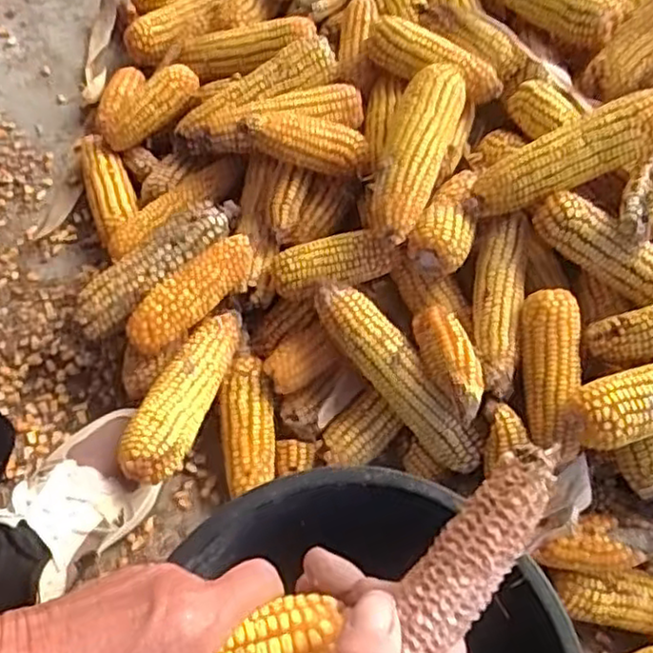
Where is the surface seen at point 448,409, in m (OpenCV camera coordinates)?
(0.098, 0.066, 0.558)

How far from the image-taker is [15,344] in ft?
2.214

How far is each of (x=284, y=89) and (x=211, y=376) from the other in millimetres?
291

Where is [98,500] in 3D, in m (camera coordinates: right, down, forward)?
(-0.179, 0.137, 0.551)

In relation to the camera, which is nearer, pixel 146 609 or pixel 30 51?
pixel 146 609

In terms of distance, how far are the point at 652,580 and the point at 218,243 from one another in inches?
17.90

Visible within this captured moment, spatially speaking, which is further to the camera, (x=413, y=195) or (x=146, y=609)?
(x=413, y=195)

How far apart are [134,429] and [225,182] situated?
26.7 centimetres

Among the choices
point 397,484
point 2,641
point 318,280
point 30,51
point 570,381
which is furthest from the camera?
point 30,51

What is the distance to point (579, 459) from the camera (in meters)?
0.545

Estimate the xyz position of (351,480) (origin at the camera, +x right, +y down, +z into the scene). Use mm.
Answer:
(14, 83, 376)

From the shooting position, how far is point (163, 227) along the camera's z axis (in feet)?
2.099

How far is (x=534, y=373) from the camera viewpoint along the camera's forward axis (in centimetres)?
54.5

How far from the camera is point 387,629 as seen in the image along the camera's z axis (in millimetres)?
241

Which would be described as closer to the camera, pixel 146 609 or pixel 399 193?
pixel 146 609

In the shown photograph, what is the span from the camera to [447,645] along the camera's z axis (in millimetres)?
245

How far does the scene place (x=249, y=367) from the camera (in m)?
0.617

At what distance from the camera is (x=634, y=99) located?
1.852ft

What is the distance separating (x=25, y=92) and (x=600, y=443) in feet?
2.415

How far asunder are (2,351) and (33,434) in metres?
0.091

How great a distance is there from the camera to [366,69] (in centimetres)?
69.3

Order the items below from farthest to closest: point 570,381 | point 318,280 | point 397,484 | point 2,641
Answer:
1. point 318,280
2. point 570,381
3. point 397,484
4. point 2,641

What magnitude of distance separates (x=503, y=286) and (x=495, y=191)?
0.257 ft
